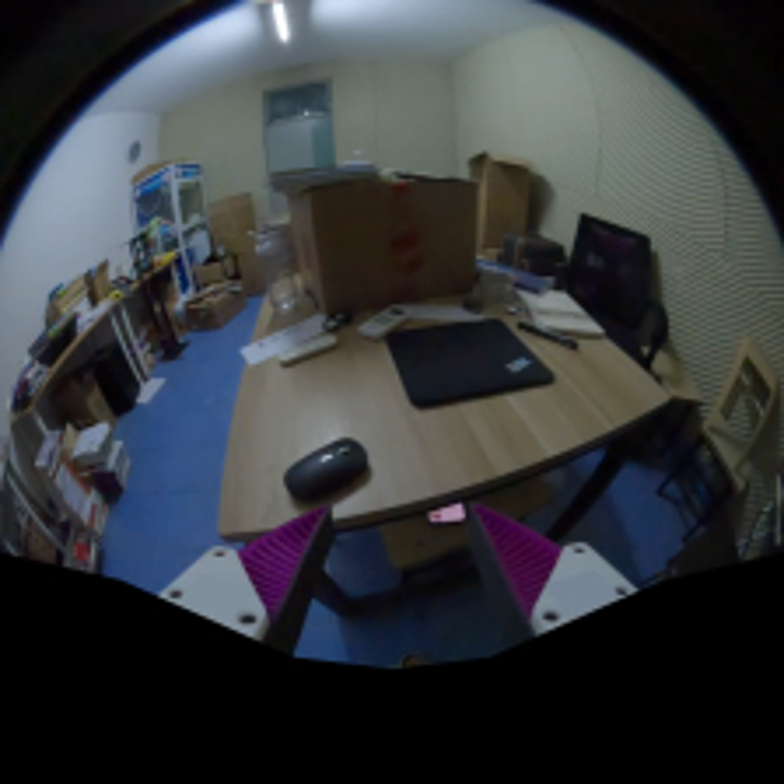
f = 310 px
Starting above the dark grey computer mouse, does the gripper need to move left in the image to reach the monitor? Answer: no
Suppose a cable pulls the dark grey computer mouse and the monitor toward the lens at the same speed. Does the monitor arrive first? Answer: no
If the picture were flipped upside down, would the dark grey computer mouse be below the monitor? Answer: no
If this image were shown on a transparent display and viewed from its front, is the monitor to the right or left of the dark grey computer mouse? Answer: right
If both were identical tools, which would look smaller to this wrist camera, the dark grey computer mouse or the monitor? Answer: the monitor
